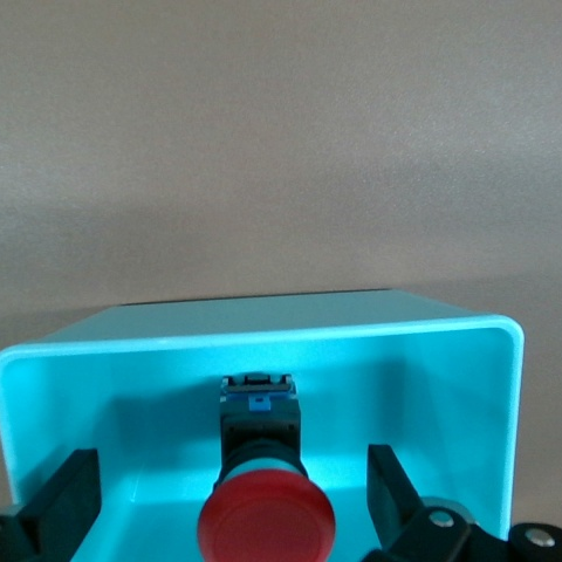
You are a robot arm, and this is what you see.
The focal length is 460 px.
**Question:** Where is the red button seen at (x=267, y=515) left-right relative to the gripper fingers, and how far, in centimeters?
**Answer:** 1.1 centimeters to the right

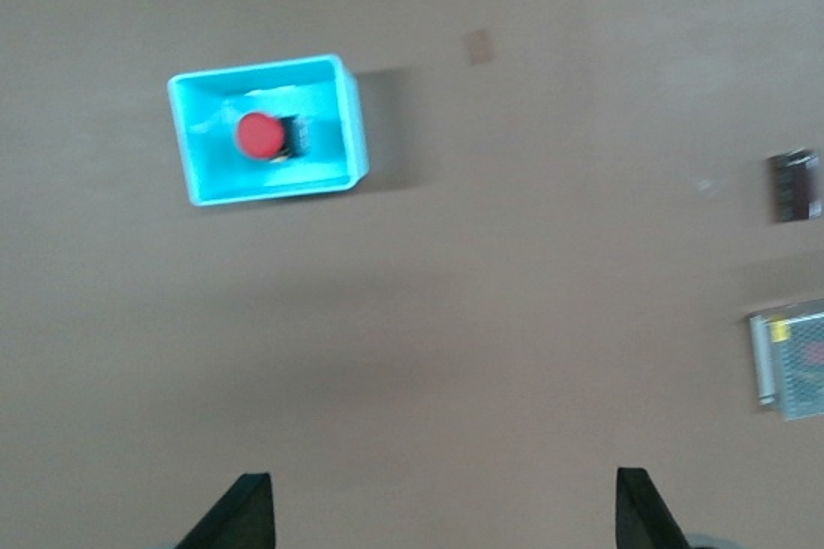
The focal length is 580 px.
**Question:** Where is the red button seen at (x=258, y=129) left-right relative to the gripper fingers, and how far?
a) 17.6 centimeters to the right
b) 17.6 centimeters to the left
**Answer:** b)

